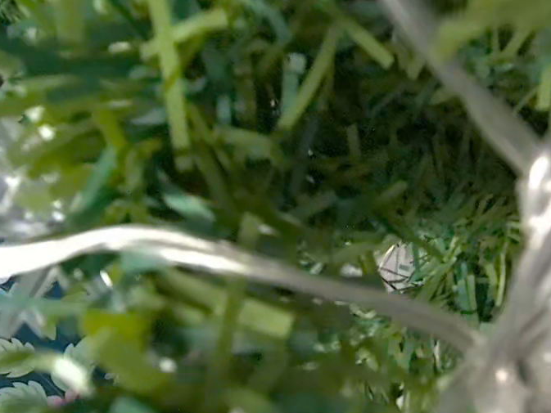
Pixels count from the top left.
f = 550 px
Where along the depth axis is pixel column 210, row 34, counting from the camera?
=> 3.0 in.
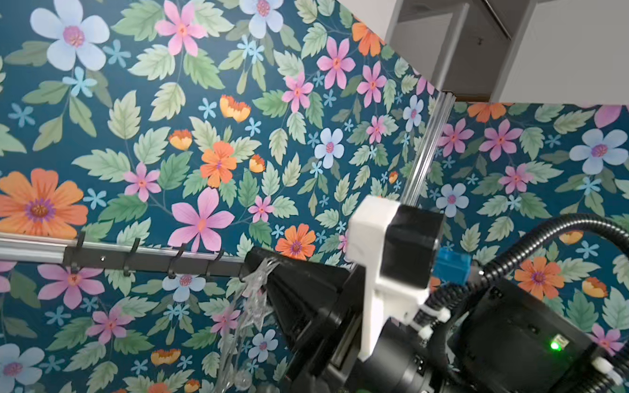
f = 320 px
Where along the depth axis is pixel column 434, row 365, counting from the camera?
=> 8.2 in.
